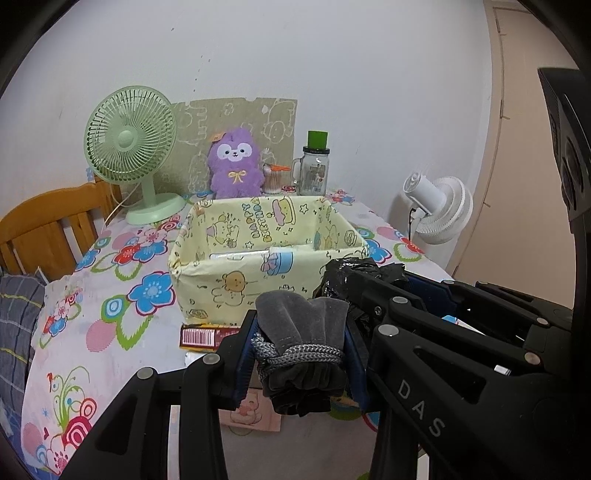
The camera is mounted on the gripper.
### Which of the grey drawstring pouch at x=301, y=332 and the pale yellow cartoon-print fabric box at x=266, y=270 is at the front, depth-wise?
the grey drawstring pouch

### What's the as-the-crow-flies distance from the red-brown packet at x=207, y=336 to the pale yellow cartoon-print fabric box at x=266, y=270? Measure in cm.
~7.9 cm

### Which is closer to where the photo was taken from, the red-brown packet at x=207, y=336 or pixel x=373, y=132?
the red-brown packet at x=207, y=336

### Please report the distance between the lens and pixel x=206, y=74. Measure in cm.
~43.3 cm

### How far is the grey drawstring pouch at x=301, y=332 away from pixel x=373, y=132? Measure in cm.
~80.1 cm

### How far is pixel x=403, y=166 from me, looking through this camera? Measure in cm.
~79.2 cm

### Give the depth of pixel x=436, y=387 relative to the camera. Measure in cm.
~4.2 cm

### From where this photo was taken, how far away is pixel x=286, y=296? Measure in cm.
~11.1 cm

